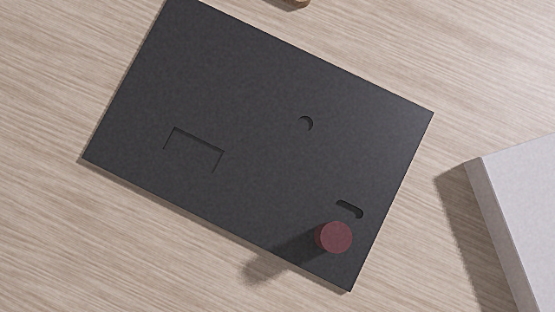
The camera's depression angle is 83°.
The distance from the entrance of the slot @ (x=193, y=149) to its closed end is 0.3 cm.
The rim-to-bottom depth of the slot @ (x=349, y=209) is 0.6 cm.
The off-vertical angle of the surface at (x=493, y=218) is 0°.
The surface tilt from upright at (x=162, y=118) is 90°.
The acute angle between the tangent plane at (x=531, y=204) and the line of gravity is 90°.
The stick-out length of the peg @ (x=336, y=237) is 5.5 cm.
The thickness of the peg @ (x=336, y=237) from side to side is 1.7 cm.
